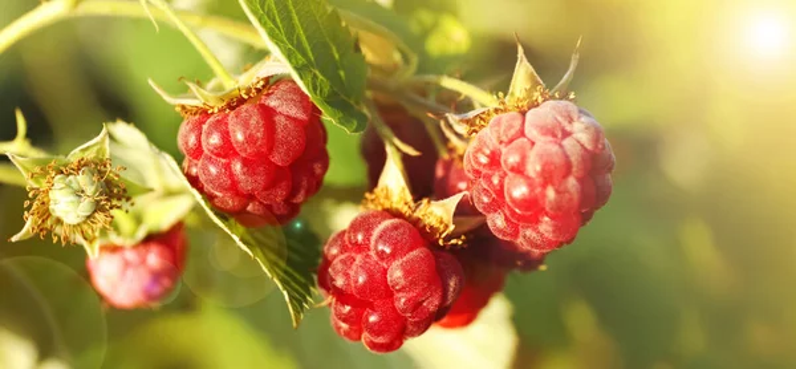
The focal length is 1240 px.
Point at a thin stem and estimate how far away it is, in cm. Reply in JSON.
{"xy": [459, 88], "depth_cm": 16.9}
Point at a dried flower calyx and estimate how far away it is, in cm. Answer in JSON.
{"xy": [72, 194], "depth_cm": 16.5}
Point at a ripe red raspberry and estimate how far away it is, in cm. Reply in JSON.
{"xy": [540, 174], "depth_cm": 14.8}
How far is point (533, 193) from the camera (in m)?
0.148
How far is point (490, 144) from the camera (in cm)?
15.4
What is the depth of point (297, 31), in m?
0.155
